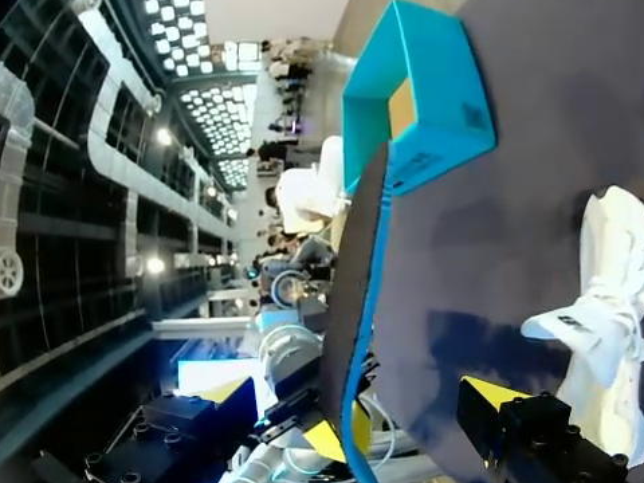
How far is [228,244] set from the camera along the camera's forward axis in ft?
25.055

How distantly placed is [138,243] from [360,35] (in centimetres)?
606.1

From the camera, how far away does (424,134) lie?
0.348 meters

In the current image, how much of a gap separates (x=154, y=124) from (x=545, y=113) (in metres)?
7.873

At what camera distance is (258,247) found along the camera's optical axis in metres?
7.224

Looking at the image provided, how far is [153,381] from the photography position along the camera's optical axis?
539.1cm

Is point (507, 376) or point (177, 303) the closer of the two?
point (507, 376)

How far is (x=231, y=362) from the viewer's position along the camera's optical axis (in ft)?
5.764

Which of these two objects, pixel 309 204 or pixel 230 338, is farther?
pixel 230 338

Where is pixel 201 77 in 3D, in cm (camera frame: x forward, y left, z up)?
(596.7, 320.2, 431.4)

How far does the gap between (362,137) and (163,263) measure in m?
7.215

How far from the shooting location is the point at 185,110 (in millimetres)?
6720

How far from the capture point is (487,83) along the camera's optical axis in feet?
1.134

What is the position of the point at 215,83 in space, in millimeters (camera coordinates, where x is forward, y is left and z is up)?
(6183, 2861, 4149)

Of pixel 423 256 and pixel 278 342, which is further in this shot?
pixel 423 256

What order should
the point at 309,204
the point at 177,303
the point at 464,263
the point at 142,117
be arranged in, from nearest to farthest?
the point at 464,263
the point at 309,204
the point at 142,117
the point at 177,303

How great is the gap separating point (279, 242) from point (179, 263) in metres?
4.259

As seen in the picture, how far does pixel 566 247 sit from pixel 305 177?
2.088m

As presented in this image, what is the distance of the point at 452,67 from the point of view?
0.346 meters

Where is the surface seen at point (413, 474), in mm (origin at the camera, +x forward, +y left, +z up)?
(1168, -500, -1351)

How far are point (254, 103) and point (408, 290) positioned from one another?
7.338m

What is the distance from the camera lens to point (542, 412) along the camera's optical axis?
4.9cm

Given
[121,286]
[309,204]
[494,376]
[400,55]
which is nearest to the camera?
[494,376]
